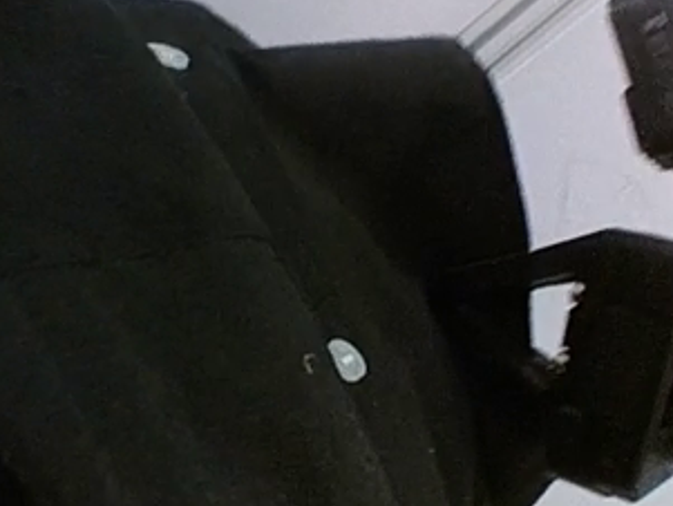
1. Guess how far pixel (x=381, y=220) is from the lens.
Somewhere near 237 millimetres.
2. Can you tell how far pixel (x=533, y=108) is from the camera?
Maybe 535 millimetres.
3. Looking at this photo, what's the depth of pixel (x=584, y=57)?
Roughly 524 millimetres.
